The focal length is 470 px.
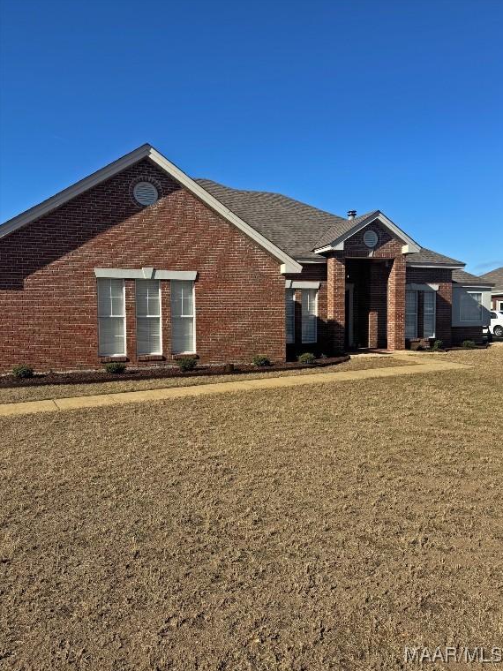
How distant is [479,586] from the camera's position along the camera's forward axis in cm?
357

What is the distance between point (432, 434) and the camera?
7776 mm

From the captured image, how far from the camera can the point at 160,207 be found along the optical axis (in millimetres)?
14645

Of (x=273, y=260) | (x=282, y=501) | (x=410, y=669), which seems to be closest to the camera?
(x=410, y=669)

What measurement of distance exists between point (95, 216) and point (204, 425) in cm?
831

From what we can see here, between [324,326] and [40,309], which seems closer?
[40,309]

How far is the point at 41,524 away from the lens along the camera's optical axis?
4664 millimetres

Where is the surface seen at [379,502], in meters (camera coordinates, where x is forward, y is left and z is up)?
(5.10, -1.38, -1.80)

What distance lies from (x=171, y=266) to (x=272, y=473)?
9.98 meters

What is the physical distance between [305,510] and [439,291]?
20.7 metres

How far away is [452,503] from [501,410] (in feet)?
17.5

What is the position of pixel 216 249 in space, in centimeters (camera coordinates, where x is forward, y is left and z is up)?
(1531, 112, 278)

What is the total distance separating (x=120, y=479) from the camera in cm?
582

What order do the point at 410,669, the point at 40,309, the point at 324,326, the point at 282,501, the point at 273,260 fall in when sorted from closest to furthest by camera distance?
the point at 410,669 → the point at 282,501 → the point at 40,309 → the point at 273,260 → the point at 324,326

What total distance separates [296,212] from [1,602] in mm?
22373

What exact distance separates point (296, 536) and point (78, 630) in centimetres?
200

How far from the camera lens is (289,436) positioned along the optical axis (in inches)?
303

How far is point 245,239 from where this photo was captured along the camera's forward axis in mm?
15672

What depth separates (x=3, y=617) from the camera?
10.7ft

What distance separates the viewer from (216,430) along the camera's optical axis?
813 centimetres

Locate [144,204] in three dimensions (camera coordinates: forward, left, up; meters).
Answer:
(14.46, 3.27, 3.99)

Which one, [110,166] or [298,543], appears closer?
[298,543]

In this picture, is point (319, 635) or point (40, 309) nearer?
point (319, 635)
